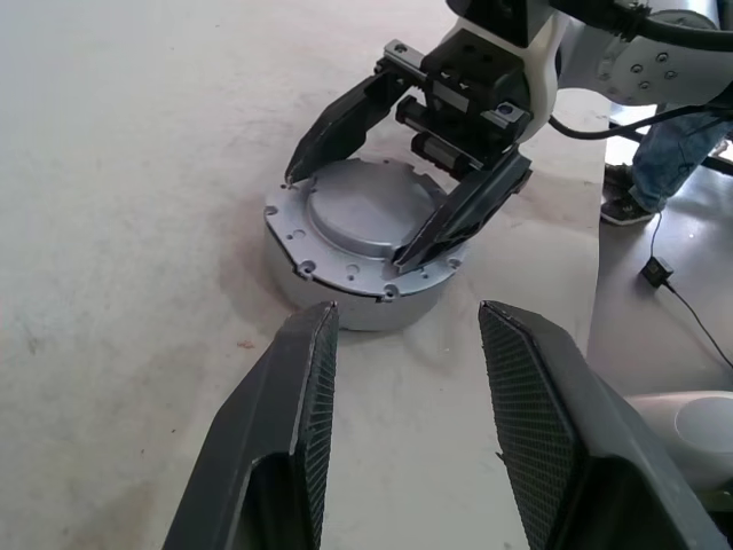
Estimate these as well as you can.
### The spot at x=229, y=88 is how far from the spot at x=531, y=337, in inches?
~11.7in

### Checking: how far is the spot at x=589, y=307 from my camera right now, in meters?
~0.228m

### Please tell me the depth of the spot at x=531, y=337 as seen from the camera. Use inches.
~3.1in

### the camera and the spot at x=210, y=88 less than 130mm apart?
Nope

